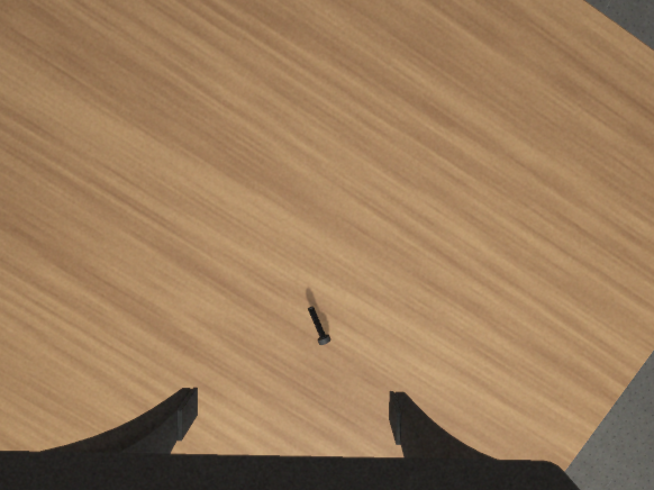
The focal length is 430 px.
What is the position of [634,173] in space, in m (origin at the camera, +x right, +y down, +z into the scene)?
(0.177, -0.041, 0.249)

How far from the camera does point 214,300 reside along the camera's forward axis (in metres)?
0.254

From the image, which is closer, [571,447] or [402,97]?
[402,97]

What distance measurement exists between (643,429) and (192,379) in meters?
1.156

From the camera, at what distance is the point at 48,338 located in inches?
10.06

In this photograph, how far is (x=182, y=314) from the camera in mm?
255

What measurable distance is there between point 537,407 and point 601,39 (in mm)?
216

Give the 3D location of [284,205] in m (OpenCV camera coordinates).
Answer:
(-0.024, -0.023, 0.248)

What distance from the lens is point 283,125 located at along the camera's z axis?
0.799 ft

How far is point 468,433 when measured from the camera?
0.871ft

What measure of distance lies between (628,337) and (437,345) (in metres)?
0.115

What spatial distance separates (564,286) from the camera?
0.256 metres

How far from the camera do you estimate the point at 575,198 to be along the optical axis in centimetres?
25.0

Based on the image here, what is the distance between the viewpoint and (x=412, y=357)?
260 mm

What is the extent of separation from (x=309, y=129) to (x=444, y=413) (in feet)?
0.611

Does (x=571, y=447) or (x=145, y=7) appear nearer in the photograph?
(x=145, y=7)
